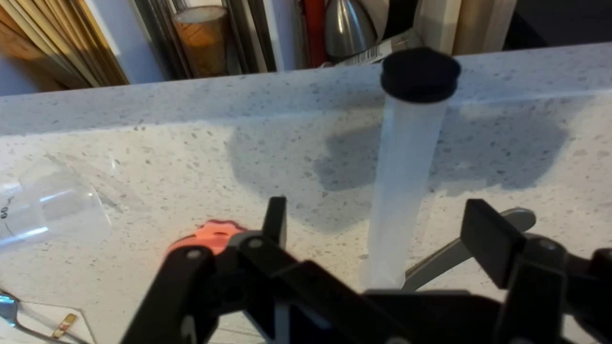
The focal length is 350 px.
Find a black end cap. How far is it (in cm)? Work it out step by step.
Pixel: (421, 72)
Opposite edges: (382, 71), (457, 79)
Span in pixels = sqrt((457 - 382)^2 + (79 - 71)^2) = 75 px
Actual span: about 2.6 cm
Distance = focal length * actual span / span in pixels = 350 * 2.6 / 75 = 12.1 cm
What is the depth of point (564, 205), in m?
0.199
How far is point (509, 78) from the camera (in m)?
0.157
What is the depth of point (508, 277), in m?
0.126
